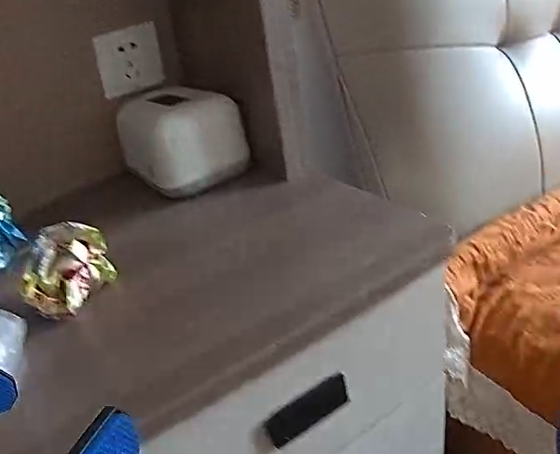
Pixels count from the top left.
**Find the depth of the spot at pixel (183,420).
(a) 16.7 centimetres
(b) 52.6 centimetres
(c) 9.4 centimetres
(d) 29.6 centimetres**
(d)

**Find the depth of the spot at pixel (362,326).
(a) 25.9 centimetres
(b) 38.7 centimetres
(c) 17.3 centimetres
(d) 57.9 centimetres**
(b)

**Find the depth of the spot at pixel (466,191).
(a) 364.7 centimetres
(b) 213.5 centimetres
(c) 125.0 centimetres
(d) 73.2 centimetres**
(d)

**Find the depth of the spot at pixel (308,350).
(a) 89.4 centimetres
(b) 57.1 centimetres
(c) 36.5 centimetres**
(c)

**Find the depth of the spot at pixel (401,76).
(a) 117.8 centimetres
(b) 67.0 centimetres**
(b)

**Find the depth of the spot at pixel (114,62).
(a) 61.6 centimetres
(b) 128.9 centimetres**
(a)

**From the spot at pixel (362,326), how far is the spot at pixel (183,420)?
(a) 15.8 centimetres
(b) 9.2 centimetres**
(a)

